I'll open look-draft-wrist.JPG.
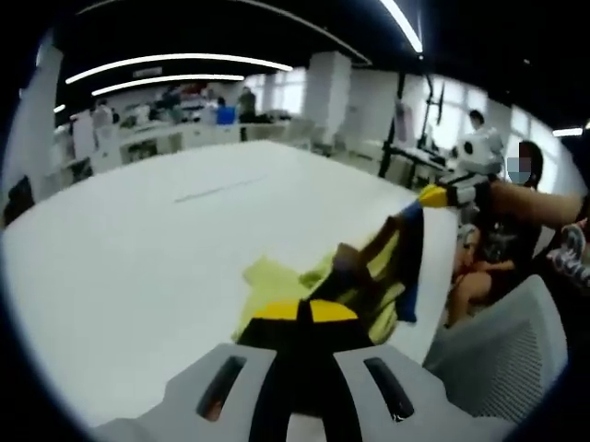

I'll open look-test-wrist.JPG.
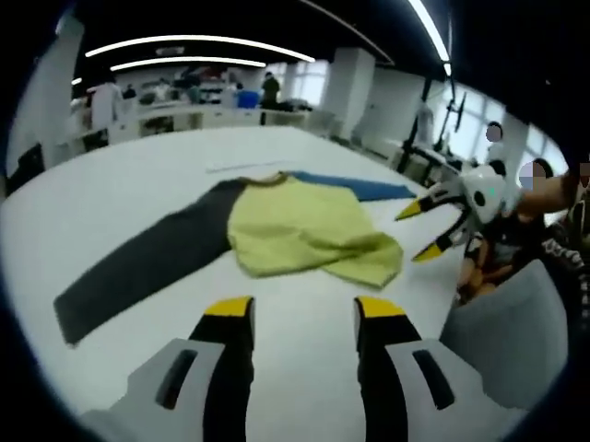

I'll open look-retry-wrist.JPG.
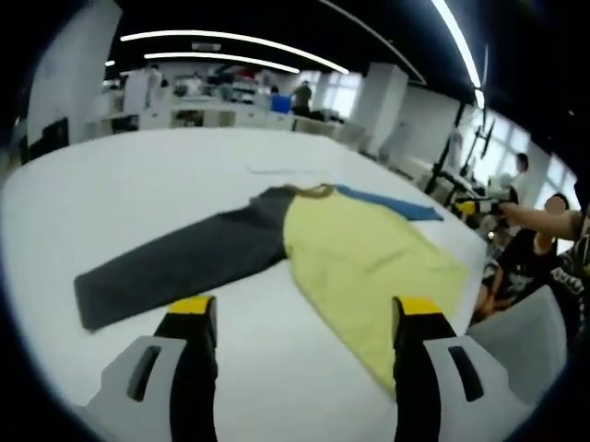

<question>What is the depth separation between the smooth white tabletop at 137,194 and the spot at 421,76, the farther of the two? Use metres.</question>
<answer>2.70m more distance.</answer>
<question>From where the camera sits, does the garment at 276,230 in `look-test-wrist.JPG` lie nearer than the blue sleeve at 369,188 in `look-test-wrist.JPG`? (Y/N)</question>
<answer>Y</answer>
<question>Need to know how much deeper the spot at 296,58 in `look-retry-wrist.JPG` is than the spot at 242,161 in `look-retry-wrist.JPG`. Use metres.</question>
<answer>Depth difference is 3.96m.</answer>
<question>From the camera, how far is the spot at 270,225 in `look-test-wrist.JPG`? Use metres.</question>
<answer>The camera is 0.30m from the spot at 270,225 in `look-test-wrist.JPG`.</answer>
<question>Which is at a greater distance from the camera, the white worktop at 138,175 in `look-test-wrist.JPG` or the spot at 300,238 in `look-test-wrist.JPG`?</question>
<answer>Looks like the white worktop at 138,175 in `look-test-wrist.JPG`.</answer>
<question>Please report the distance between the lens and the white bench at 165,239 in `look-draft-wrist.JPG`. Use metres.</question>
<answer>About 0.30m from the camera.</answer>
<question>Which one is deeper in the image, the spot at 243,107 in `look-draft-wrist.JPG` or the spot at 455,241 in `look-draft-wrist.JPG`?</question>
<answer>The spot at 243,107 in `look-draft-wrist.JPG` is further away.</answer>
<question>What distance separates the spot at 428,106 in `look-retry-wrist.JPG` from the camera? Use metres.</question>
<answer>I'd say 3.38m.</answer>
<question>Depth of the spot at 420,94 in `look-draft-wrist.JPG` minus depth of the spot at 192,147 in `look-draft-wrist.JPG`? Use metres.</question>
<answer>My estimate is 1.29m.</answer>
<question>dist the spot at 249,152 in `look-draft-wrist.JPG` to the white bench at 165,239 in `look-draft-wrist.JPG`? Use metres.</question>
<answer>It's about 0.71m.</answer>
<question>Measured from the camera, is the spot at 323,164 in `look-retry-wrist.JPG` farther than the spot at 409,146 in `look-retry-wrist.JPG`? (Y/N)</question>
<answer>N</answer>
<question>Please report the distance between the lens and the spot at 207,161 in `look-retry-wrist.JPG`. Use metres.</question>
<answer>Depth: 0.48m.</answer>
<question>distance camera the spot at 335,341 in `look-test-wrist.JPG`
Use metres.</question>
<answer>0.18m from the camera.</answer>
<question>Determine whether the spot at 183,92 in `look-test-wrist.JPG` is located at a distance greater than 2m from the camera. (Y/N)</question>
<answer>Y</answer>
